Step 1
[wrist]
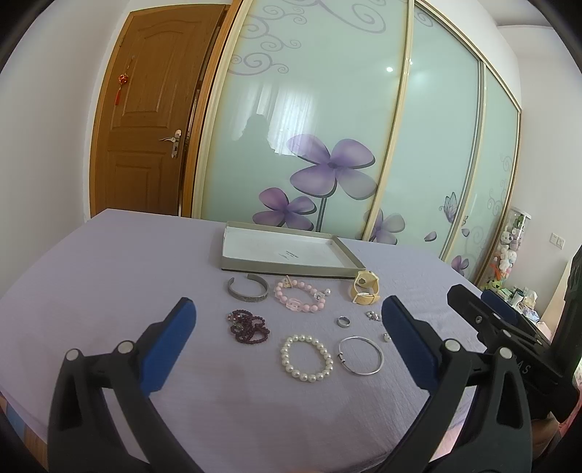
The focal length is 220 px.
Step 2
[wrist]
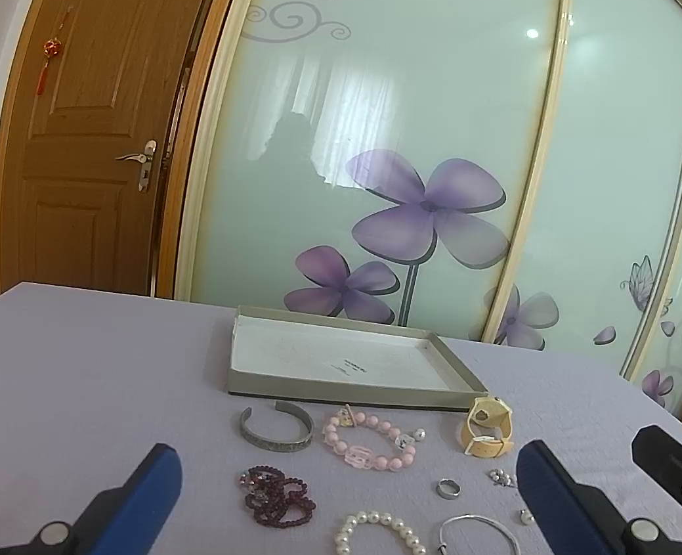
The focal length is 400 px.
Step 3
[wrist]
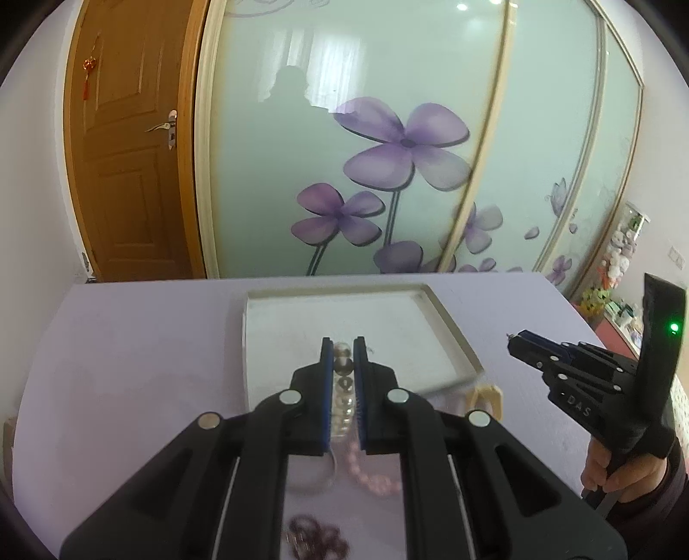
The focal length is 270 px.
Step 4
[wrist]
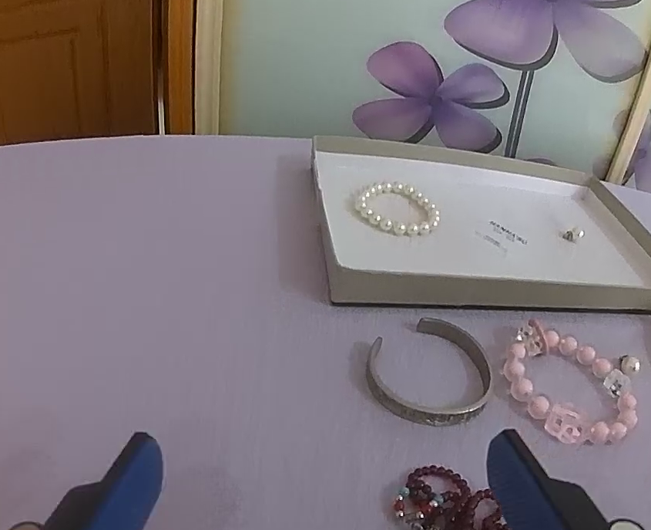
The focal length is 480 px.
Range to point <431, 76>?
I'd say 75.7 cm.
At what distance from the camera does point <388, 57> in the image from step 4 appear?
73.2 cm from the camera.
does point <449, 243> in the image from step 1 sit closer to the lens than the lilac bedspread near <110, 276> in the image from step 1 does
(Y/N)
N
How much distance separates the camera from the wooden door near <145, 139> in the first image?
The wooden door near <145, 139> in the first image sits about 113.4 cm away.
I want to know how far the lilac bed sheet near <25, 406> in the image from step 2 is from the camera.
It's roughly 27.1 cm from the lens.
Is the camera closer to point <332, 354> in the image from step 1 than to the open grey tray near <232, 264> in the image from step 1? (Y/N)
Y
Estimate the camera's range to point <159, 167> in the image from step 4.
I'd say 39.1 cm.
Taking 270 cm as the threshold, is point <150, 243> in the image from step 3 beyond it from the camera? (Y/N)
N
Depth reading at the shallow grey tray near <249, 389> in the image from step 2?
Approximately 38.0 cm.
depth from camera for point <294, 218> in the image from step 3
It's 73.1 cm away.
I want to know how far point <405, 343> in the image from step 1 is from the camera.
It's roughly 8.1 cm from the lens.
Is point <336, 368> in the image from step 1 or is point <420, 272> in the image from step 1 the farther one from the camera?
I think point <420, 272> in the image from step 1.
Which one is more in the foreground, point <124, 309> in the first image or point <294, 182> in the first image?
Point <124, 309> in the first image sits closer.
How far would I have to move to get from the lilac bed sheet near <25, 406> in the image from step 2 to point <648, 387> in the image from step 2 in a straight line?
The distance is about 202.3 cm.
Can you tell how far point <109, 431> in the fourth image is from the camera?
18.8 cm.
